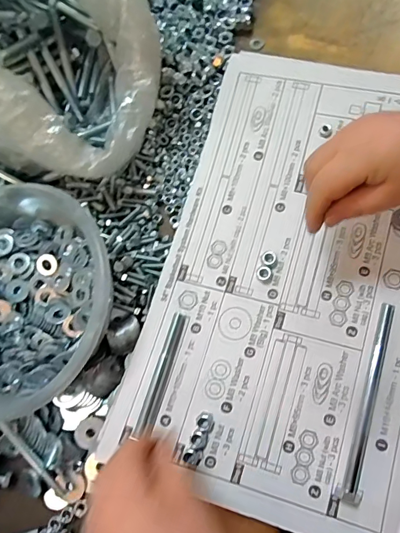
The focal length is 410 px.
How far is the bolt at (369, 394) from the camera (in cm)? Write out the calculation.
Opposite edges: (394, 308), (343, 502)
Physical span ≈ 15.4 cm
Apparent span = sqrt((394 - 343)^2 + (502 - 308)^2) = 201 px
Depth = focal length * physical span / apparent span = 410 * 15.4 / 201 = 31.4 cm
